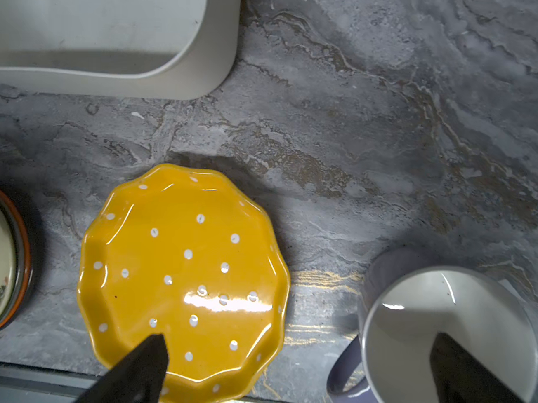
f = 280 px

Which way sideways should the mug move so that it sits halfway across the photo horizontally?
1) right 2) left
2
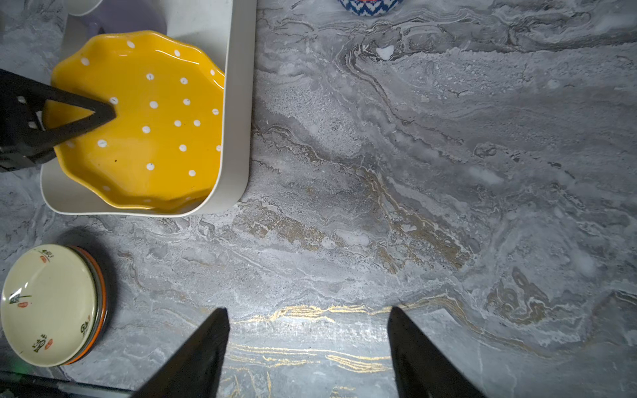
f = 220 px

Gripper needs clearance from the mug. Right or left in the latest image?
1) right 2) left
1
